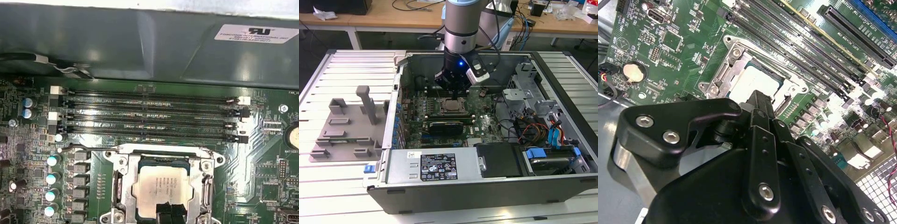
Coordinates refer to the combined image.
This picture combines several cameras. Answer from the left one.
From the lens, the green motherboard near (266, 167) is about 0.204 m away.
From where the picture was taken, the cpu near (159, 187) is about 0.198 m away.
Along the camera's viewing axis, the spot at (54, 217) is 0.206 m out.
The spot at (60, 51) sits 0.151 m from the camera.
